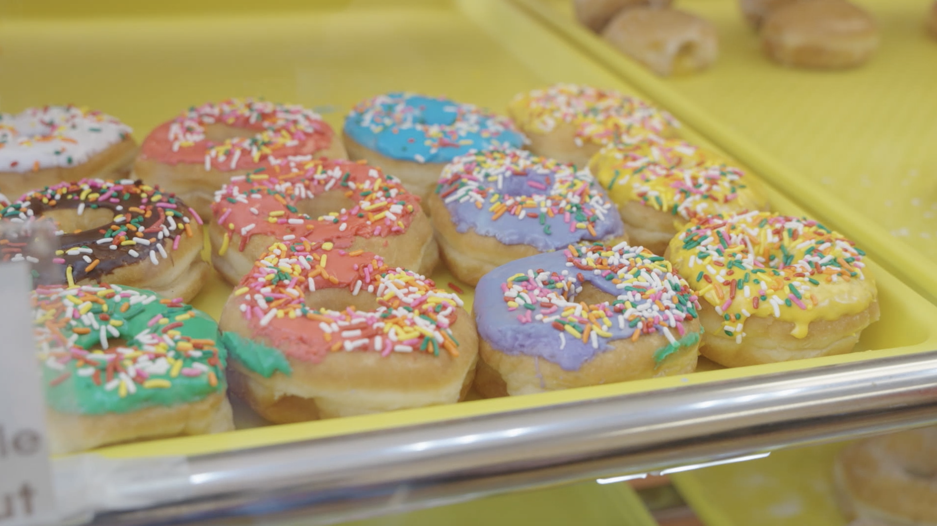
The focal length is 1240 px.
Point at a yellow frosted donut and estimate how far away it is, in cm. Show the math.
Location: (773, 287)
Edges: (668, 257), (878, 317)
Size in the image = sqrt((878 - 668)^2 + (317 - 257)^2) = 218 px
Actual size ≈ 8.9 cm
Distance = focal length * actual size / size in the image = 1240 * 8.9 / 218 = 50.6 cm
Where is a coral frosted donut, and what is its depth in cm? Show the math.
Location: (343, 336)
Edges: (221, 325), (476, 350)
Size in the image = sqrt((476 - 221)^2 + (350 - 325)^2) = 256 px
Actual size ≈ 9.3 cm
Distance = focal length * actual size / size in the image = 1240 * 9.3 / 256 = 45.0 cm
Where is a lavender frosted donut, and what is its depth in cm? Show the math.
Location: (583, 320)
Edges: (478, 331), (697, 307)
Size in the image = sqrt((697 - 478)^2 + (331 - 307)^2) = 220 px
Actual size ≈ 8.4 cm
Distance = focal length * actual size / size in the image = 1240 * 8.4 / 220 = 47.3 cm
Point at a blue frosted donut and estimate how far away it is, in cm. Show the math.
Location: (427, 127)
Edges: (345, 122), (523, 135)
Size in the image = sqrt((523 - 345)^2 + (135 - 122)^2) = 178 px
Actual size ≈ 9.0 cm
Distance = focal length * actual size / size in the image = 1240 * 9.0 / 178 = 62.7 cm
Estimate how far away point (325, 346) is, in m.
0.439
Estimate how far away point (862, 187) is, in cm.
63.3
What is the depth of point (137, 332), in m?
0.439
